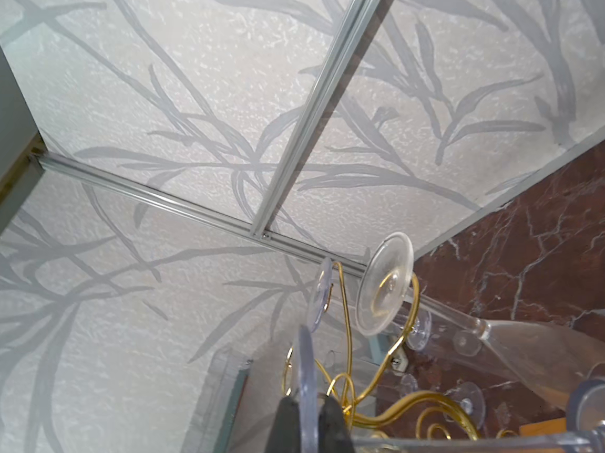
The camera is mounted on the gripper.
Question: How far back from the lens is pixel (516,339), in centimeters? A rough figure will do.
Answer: 25 cm

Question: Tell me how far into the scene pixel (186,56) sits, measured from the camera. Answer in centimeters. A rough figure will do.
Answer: 57 cm

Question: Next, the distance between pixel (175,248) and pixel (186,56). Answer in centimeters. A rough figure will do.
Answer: 49 cm

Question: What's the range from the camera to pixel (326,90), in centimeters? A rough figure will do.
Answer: 52 cm

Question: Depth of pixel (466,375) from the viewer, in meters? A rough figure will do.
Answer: 0.61 m

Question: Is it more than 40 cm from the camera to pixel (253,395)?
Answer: yes

